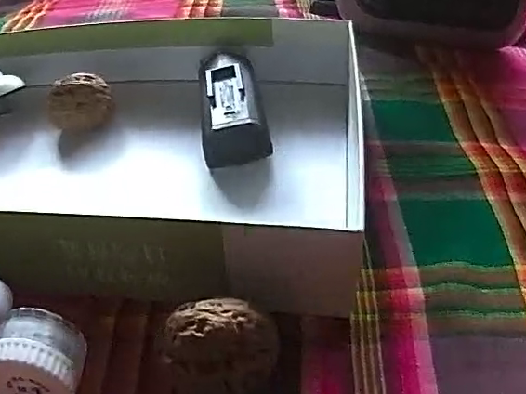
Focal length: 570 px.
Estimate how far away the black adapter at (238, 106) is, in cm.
22.6
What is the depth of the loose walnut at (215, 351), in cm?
14.4
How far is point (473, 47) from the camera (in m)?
0.281
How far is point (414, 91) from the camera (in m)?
0.256
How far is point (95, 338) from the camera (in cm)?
17.4
